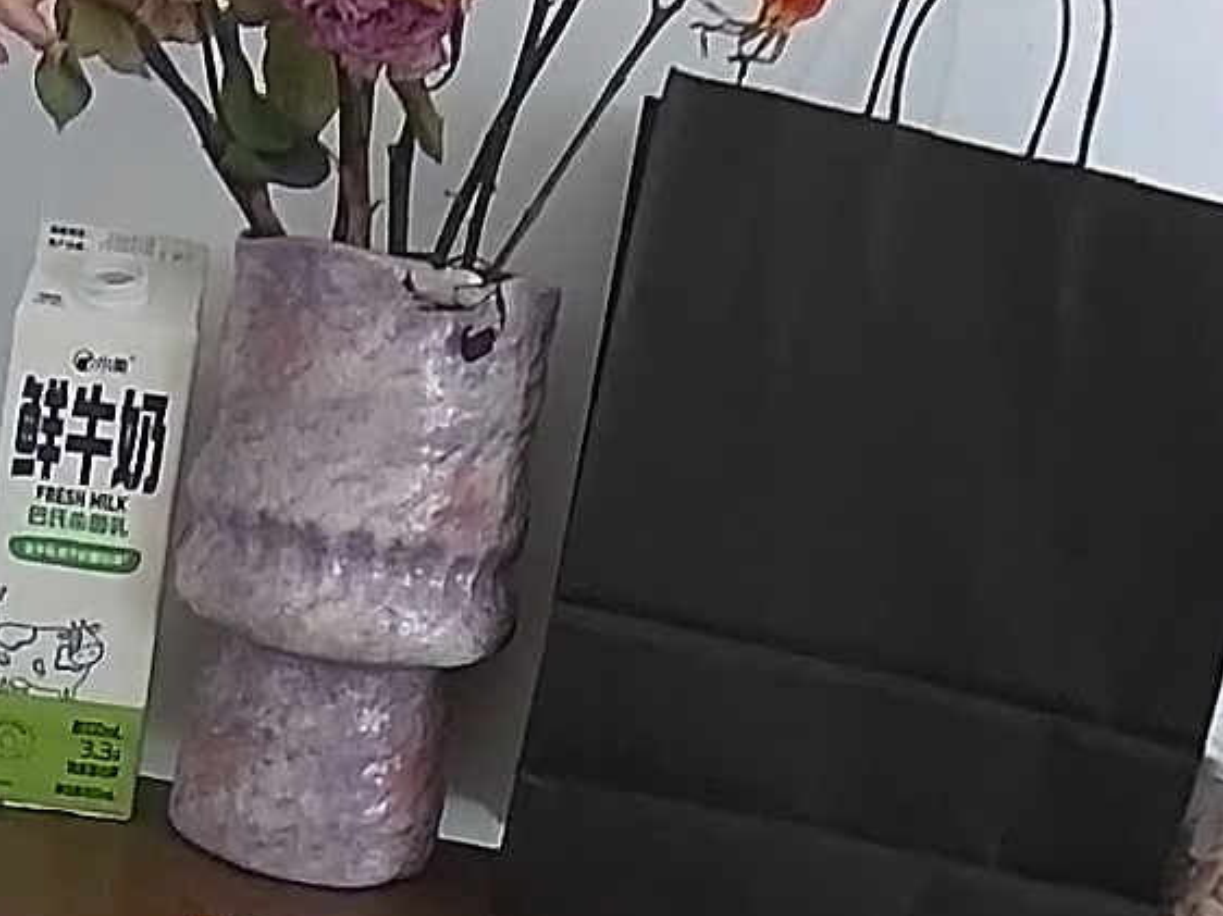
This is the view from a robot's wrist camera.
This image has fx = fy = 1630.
Would the vase turn out too wide for fingers spreading to 5.6 cm? (Y/N)
Y.
The vase is the target. Which way does the milk carton at column 105, row 327 have to move in the image to reach it, right or left?
Right.
Vertically in the image, from the vase to the milk carton at column 105, row 327: up or down?
Up.
